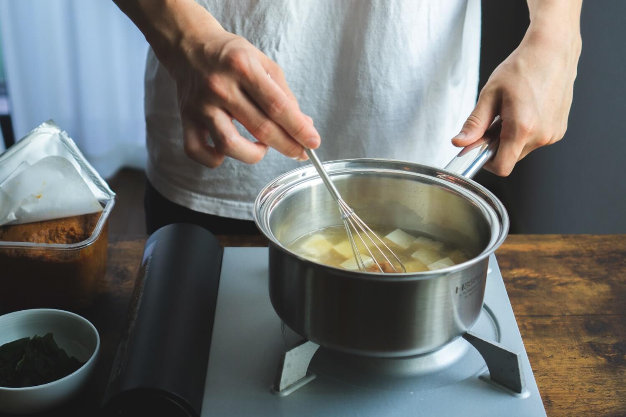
What's the end-to-end length of the pot rim?
(a) 20.3 centimetres
(b) 13.2 centimetres
a
Can I get the width of the stainless steel pot?
(a) 2.0 centimetres
(b) 8.9 centimetres
(c) 18.6 centimetres
(d) 4.3 centimetres
c
From the camera's point of view, which is nearer: the whisk wire or the stainless steel pot?
(a) the whisk wire
(b) the stainless steel pot
b
